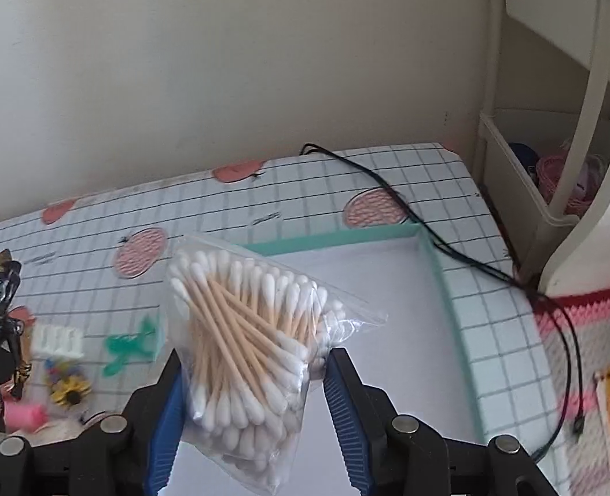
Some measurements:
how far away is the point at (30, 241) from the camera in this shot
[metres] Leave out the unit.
0.400

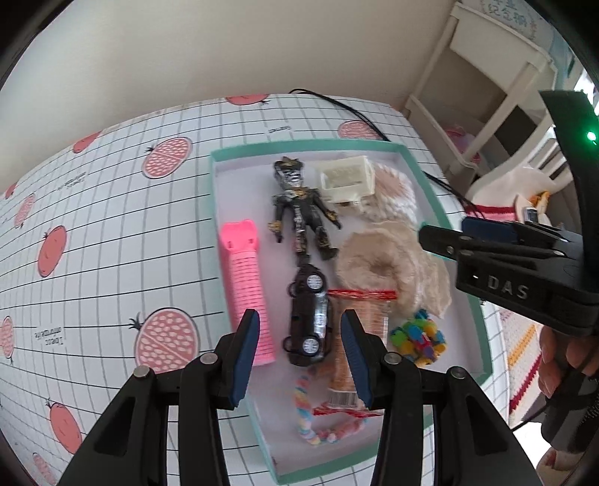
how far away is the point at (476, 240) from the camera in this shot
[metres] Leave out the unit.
0.096

